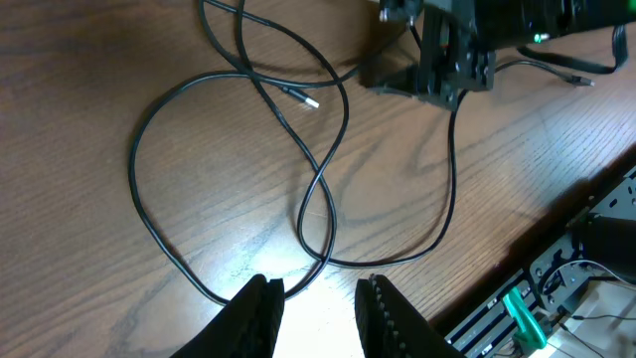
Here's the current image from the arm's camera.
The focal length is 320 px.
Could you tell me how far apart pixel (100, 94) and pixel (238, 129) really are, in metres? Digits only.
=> 0.105
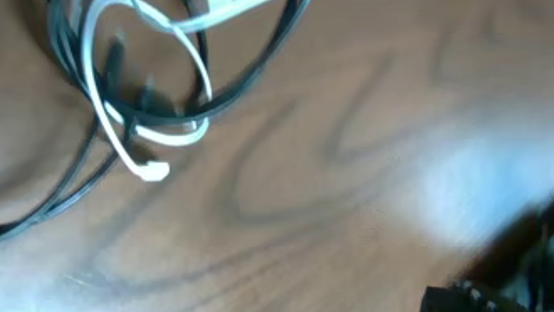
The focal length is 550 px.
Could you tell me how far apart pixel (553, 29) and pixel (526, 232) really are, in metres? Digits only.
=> 0.224
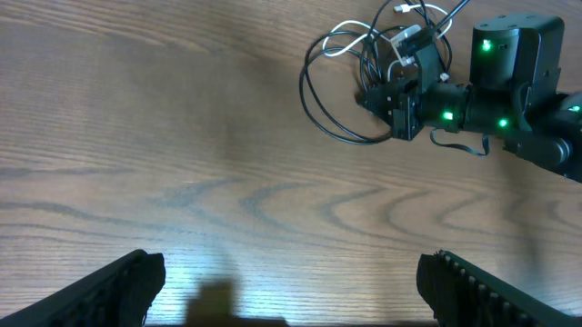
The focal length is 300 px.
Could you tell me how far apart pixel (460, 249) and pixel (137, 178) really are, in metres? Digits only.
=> 0.499
